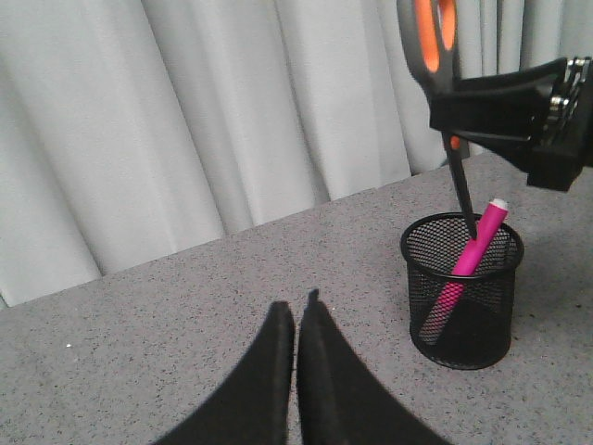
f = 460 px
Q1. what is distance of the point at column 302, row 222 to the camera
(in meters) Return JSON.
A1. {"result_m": 0.606}

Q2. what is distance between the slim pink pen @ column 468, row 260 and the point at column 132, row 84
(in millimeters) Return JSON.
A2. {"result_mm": 361}

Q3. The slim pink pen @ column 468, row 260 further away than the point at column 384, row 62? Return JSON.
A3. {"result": false}

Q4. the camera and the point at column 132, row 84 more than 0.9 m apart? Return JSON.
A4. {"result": false}

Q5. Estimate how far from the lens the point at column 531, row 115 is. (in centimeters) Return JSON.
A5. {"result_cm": 25.7}

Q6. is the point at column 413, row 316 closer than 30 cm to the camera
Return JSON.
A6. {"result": false}

